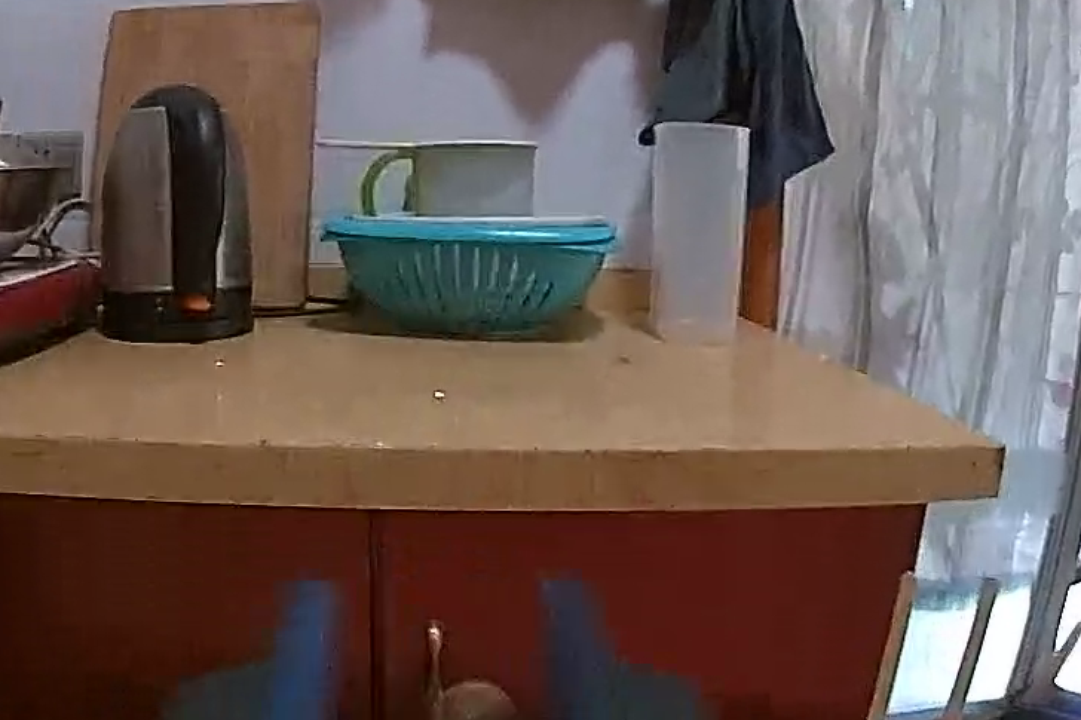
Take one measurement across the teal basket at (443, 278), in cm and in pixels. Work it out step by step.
Physical span ~ 22.4 cm
Opposite edges: (346, 273), (593, 280)
Span in the image = sqrt((593 - 346)**2 + (280 - 273)**2) = 247 px
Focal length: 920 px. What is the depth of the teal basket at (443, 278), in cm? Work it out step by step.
Distance = focal length * physical span / span in the image = 920 * 22.4 / 247 = 83.4 cm
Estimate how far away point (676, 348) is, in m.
0.825
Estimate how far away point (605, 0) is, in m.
1.000
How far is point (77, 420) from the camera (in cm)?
53.7
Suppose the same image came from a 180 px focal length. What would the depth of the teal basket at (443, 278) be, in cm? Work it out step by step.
Distance = focal length * physical span / span in the image = 180 * 22.4 / 247 = 16.3 cm
